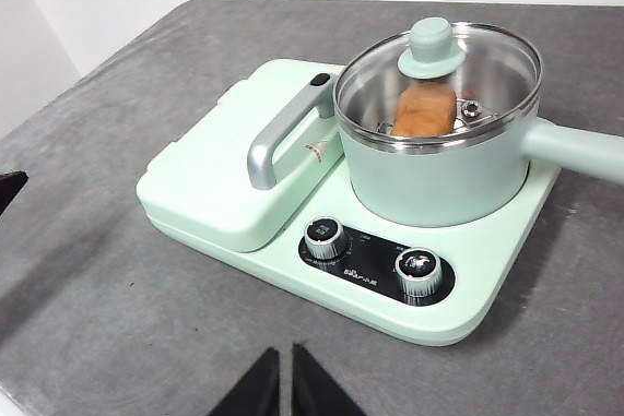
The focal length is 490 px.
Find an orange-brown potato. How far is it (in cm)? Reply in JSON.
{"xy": [425, 110], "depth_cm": 37.6}
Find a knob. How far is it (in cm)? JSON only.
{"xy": [419, 268], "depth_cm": 36.3}
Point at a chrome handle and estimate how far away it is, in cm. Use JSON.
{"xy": [316, 94], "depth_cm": 45.3}
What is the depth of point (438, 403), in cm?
36.7
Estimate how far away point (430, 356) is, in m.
0.39
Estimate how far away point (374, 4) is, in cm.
81.4
